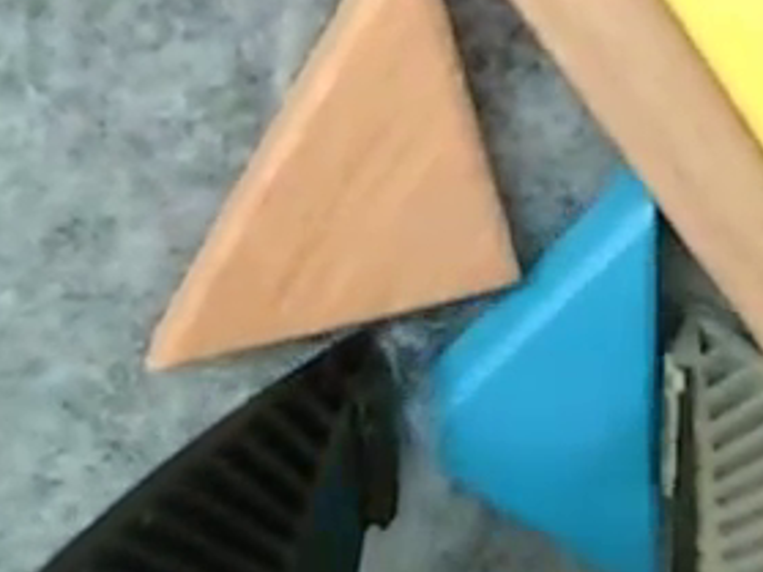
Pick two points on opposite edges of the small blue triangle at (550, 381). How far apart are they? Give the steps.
Actual size: about 2.1 cm
Endpoints: (430, 381), (657, 381)
Size in pixels = 657 - 430 = 227 px
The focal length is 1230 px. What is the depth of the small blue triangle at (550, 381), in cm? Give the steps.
Depth = focal length * actual size / size in pixels = 1230 * 2.1 / 227 = 11.4 cm
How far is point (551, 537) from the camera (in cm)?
11.9
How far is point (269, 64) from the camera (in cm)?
10.5
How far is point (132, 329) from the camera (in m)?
0.117
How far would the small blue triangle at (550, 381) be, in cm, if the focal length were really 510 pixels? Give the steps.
Depth = focal length * actual size / size in pixels = 510 * 2.1 / 227 = 4.7 cm
